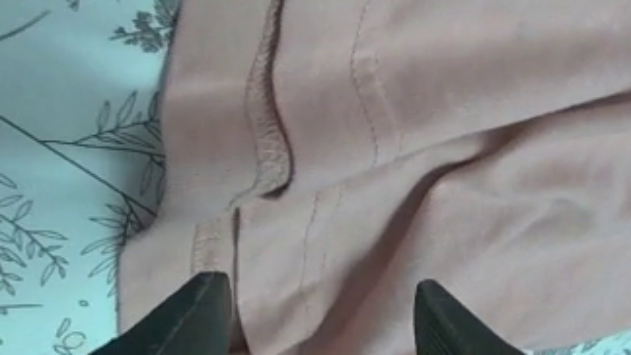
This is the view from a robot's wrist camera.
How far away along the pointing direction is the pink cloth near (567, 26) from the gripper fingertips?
approx. 77 mm
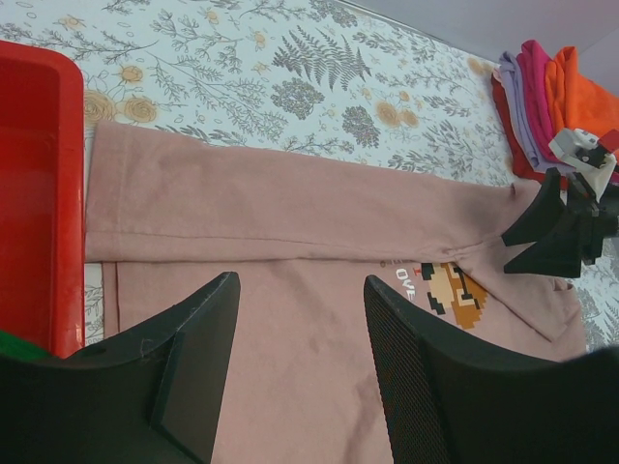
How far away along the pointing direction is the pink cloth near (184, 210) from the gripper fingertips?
approx. 148 mm
